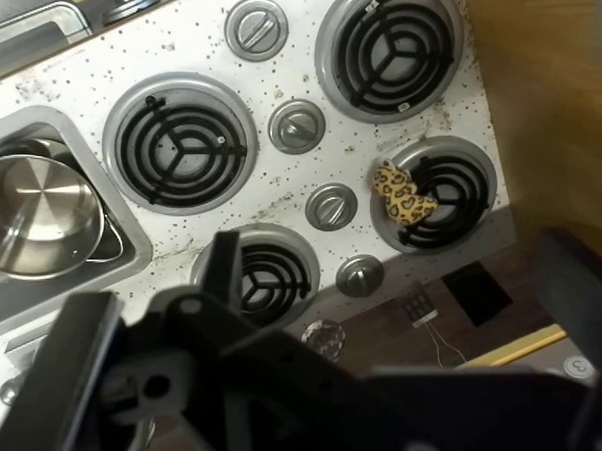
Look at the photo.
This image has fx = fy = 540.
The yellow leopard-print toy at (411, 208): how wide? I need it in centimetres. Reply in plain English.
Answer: A gripper closing on the yellow leopard-print toy at (411, 208) needs an opening of about 3.5 cm.
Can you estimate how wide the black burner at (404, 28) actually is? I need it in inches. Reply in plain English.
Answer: The black burner at (404, 28) is approximately 4.0 in in width.
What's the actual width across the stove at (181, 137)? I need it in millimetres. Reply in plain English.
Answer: To fit around the stove at (181, 137), the fingers should spread 131 mm.
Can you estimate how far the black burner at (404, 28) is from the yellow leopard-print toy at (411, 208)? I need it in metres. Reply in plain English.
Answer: The distance of the yellow leopard-print toy at (411, 208) from the black burner at (404, 28) is about 0.158 m.
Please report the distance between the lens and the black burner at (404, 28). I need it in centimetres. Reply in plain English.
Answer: The z-distance from the camera to the black burner at (404, 28) is 46.2 cm.
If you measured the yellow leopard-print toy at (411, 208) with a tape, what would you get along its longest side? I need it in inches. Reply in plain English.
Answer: The length of the yellow leopard-print toy at (411, 208) is about 2.4 in.
